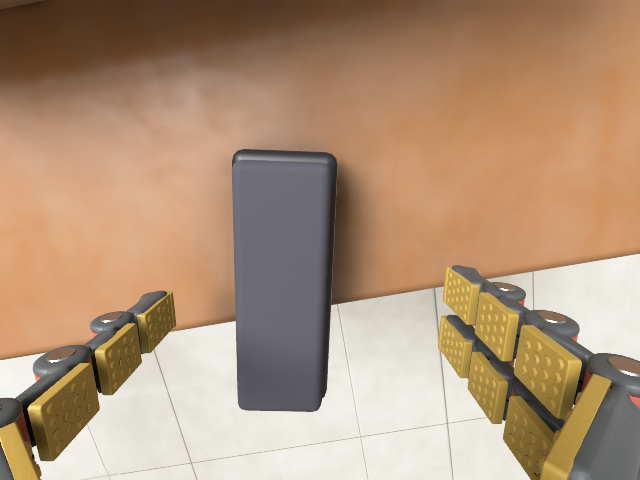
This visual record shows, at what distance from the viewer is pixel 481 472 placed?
118.1cm

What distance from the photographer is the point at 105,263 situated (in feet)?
0.649

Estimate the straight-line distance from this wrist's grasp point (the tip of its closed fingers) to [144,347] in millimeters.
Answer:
74

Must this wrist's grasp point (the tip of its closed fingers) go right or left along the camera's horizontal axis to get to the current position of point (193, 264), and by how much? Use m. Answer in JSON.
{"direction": "left", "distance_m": 0.071}

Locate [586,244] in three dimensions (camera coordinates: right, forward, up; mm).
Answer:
(161, 199, -3)

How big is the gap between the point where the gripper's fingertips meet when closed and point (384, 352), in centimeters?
97.7

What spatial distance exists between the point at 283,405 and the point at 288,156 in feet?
0.415

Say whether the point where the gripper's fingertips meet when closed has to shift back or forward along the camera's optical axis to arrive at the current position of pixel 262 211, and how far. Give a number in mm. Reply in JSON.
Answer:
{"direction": "back", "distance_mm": 18}

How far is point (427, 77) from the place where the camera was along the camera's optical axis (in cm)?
17.6

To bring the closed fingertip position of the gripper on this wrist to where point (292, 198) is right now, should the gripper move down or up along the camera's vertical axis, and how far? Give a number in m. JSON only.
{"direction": "up", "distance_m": 0.052}

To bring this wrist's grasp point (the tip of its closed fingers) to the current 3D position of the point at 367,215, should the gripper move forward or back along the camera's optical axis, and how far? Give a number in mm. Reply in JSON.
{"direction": "forward", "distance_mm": 28}

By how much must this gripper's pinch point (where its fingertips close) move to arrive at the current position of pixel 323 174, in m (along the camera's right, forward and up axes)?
(0.007, -0.021, 0.062)

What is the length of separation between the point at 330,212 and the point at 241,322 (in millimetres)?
69

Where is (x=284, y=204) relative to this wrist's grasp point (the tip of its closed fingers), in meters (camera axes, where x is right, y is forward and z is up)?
(-0.010, -0.019, 0.050)

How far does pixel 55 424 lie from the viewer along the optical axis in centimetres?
9.0

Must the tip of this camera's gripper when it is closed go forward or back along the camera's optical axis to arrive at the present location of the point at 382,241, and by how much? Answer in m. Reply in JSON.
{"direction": "forward", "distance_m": 0.031}

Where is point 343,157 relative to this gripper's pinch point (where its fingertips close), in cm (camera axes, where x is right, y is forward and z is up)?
(1.9, 2.0, 8.0)

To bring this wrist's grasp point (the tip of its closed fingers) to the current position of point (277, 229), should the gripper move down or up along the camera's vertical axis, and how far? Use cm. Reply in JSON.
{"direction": "up", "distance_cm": 3.8}

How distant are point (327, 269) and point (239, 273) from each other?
42 mm

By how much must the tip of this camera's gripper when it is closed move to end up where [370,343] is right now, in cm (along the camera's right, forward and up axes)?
(16.7, 88.7, -29.6)
